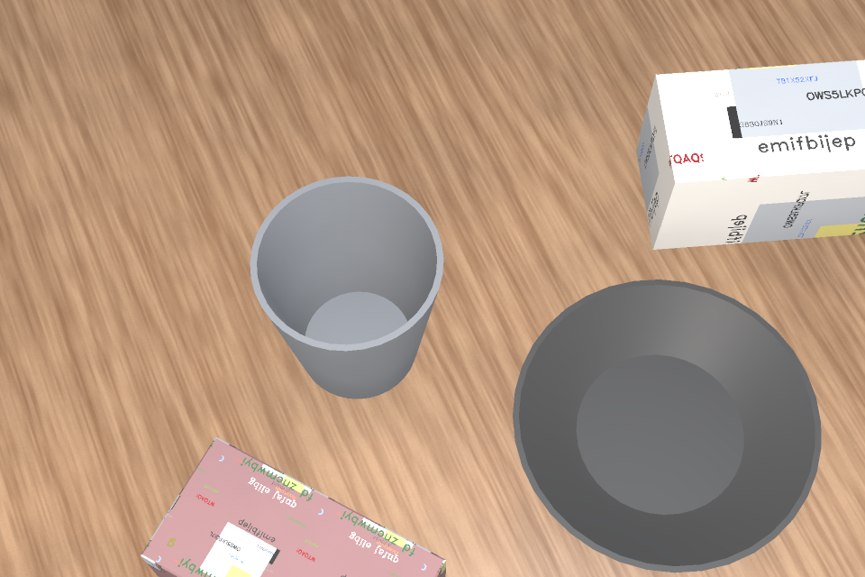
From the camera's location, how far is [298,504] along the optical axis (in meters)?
0.577

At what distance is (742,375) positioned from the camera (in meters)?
0.669

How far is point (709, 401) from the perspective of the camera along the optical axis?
2.196 feet

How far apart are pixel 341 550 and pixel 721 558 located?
0.179 metres

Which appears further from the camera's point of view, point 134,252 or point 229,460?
point 134,252

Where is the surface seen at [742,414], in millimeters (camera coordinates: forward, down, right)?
(666, 63, 155)

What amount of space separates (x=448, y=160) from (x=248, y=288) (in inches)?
5.16

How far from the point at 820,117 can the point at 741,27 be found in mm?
131

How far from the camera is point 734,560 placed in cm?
61.5

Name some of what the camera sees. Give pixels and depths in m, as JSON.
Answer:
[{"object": "plate", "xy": [667, 425], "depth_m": 0.664}, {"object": "cup", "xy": [349, 280], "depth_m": 0.685}]

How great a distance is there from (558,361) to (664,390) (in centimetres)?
5.7

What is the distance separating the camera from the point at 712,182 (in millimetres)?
644

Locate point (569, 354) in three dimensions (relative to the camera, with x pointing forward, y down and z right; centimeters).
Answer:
(66.9, 3.3, 6.9)

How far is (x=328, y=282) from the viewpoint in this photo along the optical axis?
26.77 inches

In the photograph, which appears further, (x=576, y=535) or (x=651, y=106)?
(x=651, y=106)

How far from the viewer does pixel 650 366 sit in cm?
67.7

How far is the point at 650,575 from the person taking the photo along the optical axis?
2.090 ft

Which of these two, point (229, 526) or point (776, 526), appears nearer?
point (229, 526)
